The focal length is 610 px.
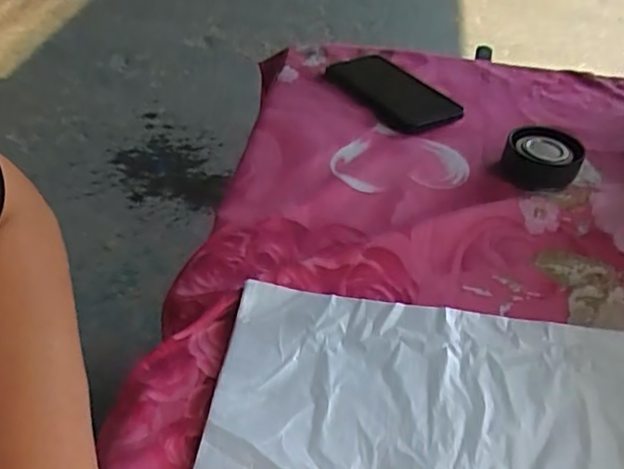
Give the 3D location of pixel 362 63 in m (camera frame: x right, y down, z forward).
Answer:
(0.055, -0.188, 0.691)

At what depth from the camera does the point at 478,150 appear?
2.086 feet

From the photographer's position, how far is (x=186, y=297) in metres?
0.463

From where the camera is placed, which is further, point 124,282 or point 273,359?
point 124,282

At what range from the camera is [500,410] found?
0.392 meters

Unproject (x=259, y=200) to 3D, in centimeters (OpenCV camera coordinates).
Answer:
(-4.7, -3.1, 54.7)

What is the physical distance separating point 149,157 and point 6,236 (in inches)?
49.20

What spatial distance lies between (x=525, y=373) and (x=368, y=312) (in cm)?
11.0

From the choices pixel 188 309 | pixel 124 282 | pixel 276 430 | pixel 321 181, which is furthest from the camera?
pixel 124 282

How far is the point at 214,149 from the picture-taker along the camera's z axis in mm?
1507

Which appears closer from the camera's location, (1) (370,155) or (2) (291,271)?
(2) (291,271)

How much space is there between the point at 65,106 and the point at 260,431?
1.478 metres

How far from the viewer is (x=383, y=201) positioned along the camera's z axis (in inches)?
21.59

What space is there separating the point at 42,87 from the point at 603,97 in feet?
4.765

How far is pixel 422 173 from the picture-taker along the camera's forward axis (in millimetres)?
592

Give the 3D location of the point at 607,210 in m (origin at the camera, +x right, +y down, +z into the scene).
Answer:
(0.254, -0.020, 0.553)

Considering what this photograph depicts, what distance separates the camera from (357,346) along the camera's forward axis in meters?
0.423

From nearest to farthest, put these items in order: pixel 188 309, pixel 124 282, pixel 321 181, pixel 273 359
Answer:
pixel 273 359 < pixel 188 309 < pixel 321 181 < pixel 124 282

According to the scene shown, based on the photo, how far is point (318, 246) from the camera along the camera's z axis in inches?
19.91

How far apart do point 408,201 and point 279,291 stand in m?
0.169

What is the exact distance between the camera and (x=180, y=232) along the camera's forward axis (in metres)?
1.334

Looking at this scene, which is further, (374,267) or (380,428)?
(374,267)

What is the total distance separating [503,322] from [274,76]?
40.9 cm
